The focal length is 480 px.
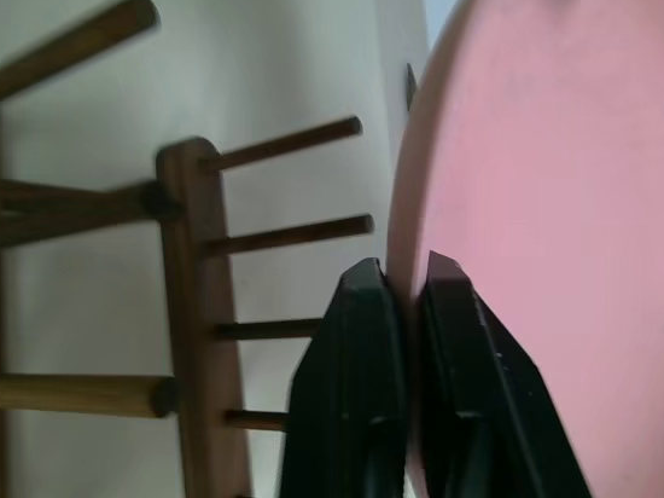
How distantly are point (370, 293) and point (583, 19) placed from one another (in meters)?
0.12

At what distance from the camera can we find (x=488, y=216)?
125mm

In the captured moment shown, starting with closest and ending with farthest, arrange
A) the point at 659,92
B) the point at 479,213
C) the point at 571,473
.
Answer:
the point at 571,473, the point at 479,213, the point at 659,92

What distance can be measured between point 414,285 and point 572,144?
10.7 centimetres

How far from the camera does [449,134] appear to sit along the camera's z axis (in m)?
0.08

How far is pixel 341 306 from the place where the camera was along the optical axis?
73 mm

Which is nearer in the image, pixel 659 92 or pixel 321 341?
pixel 321 341

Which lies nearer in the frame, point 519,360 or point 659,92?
point 519,360

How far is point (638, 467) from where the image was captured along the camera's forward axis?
16.4 centimetres

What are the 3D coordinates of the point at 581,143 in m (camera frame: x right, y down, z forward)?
(0.082, -0.035, 0.154)

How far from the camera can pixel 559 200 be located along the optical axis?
0.15 metres

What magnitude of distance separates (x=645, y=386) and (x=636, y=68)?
11.7 cm

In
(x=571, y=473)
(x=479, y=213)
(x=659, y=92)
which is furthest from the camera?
(x=659, y=92)

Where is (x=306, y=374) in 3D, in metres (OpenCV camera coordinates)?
(-0.003, 0.017, 0.065)

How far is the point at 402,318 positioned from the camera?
7.8cm

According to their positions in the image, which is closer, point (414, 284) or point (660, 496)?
point (414, 284)

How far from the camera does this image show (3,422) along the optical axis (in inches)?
5.39

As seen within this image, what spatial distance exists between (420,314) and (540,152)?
3.52 inches

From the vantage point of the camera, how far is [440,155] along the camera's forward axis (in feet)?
0.24

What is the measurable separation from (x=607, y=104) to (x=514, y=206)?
0.199 ft

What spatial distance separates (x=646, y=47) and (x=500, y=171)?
0.278 ft

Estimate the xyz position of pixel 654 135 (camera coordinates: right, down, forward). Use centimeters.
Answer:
(12.1, -4.2, 17.3)

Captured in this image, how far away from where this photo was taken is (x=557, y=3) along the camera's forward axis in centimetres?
12.4
